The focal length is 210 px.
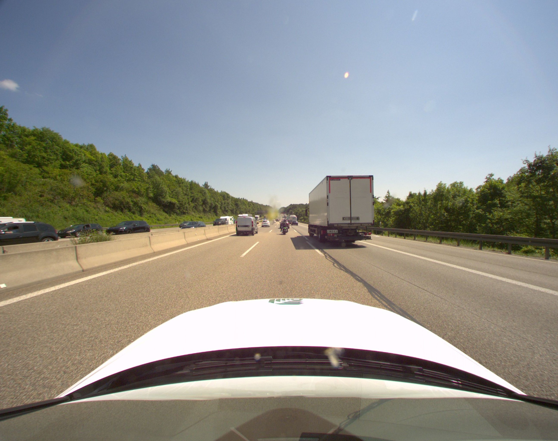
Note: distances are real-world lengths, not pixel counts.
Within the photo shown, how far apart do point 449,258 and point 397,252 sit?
1869mm

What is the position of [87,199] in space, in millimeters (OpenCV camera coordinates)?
(-32907, -3320, 35241)

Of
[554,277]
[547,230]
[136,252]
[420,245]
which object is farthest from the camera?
[547,230]

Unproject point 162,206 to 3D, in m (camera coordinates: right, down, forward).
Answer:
(-35.67, -3.61, 61.71)

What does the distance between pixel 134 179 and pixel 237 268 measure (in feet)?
216

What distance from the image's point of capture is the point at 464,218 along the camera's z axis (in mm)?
21133

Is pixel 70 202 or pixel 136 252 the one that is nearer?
pixel 136 252

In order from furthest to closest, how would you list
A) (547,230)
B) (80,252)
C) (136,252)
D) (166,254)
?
(547,230)
(166,254)
(136,252)
(80,252)

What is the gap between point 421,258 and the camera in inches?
313

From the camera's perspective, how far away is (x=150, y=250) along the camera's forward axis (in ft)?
32.2

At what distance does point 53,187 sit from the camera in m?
32.0

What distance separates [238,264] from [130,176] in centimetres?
6342

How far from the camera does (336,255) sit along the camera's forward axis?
28.8 ft

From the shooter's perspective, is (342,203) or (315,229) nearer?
(342,203)

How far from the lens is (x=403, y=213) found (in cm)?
2487

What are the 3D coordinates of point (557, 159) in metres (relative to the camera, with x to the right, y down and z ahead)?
(17.28, -3.74, 13.14)

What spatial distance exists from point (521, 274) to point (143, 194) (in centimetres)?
6620

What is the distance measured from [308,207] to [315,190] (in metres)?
4.72

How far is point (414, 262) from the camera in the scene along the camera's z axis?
7262 mm

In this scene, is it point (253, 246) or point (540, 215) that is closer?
point (253, 246)

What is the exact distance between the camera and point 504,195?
757 inches

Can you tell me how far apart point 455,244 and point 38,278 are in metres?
17.9

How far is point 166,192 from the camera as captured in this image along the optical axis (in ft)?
192
